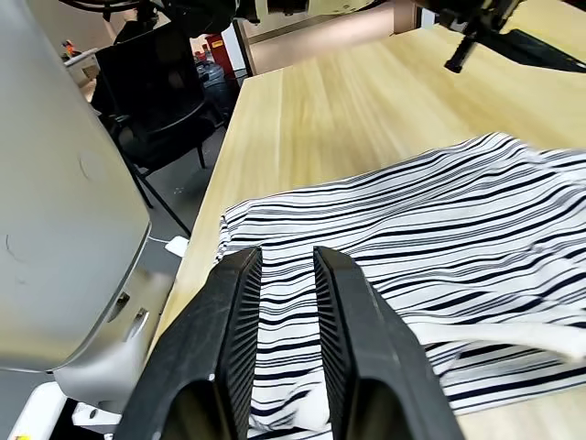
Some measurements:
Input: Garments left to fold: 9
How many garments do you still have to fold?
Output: 9 garments.
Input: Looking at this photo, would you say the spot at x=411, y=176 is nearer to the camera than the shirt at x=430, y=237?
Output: No.
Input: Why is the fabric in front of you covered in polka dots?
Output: The fabric has dark and white stripes, not polka dots.
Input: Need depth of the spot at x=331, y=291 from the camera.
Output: 70 mm.
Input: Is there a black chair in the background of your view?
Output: Yes, a black chair stands on the floor beyond the table.
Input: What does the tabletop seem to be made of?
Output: It seems to be made of light-coloured wood or a wood-look laminate.
